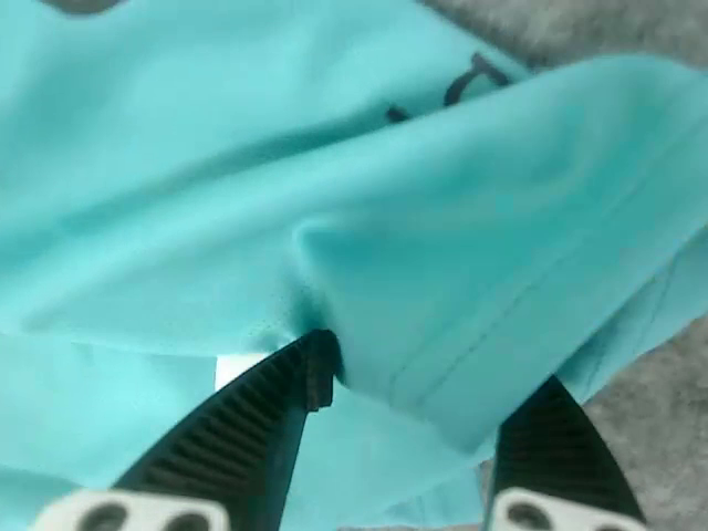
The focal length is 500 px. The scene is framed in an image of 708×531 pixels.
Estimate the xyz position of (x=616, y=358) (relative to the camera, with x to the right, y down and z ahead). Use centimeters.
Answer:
(5.7, 2.1, 11.4)

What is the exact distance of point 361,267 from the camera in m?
0.113

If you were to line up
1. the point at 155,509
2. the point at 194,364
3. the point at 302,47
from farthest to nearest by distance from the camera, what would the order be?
the point at 194,364, the point at 302,47, the point at 155,509

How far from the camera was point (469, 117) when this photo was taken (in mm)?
97

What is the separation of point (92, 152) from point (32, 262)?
0.105ft

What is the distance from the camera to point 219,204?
0.352 ft

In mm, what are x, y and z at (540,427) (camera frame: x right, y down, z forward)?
(33, 30, 94)

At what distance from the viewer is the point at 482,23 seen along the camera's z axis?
0.315 feet

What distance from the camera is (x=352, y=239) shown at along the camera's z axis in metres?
0.111

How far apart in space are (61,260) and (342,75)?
7.7cm

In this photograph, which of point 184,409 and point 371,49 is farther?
point 184,409

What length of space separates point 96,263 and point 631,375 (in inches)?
5.37

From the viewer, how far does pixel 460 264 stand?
0.359ft

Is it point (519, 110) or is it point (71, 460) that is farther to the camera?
point (71, 460)

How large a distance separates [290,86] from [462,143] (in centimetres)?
3.6

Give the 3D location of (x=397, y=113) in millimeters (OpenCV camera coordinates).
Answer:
(7, -31, 100)

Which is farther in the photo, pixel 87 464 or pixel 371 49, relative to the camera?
pixel 87 464

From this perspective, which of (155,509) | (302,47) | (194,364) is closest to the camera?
(155,509)

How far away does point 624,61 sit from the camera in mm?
93

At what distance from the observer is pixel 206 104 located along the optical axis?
10.2 cm

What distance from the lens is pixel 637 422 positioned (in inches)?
5.50

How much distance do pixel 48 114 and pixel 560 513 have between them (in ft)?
0.398

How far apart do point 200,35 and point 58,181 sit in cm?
4.7
